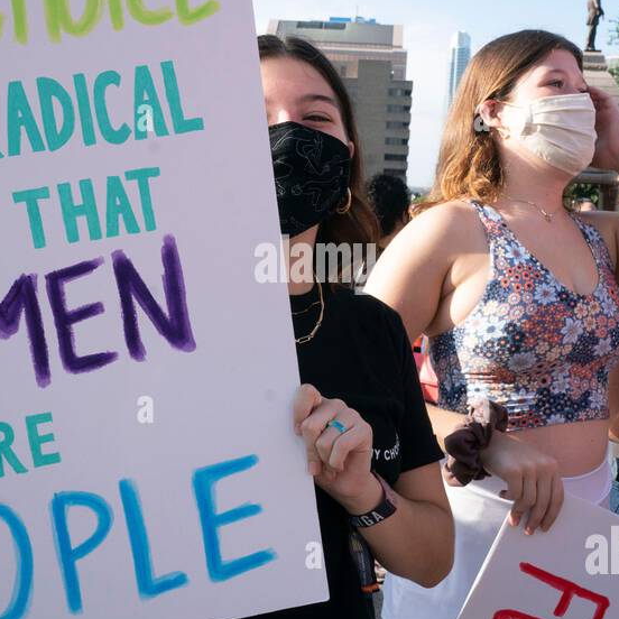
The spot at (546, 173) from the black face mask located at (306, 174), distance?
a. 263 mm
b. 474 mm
b
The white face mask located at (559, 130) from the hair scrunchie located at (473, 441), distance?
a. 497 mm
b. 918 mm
a
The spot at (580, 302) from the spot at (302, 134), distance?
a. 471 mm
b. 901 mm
a
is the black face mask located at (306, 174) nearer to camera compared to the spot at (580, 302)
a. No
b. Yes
b
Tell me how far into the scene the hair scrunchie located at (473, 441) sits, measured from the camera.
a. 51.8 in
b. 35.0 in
a
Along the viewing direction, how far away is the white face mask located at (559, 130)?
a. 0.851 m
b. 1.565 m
b
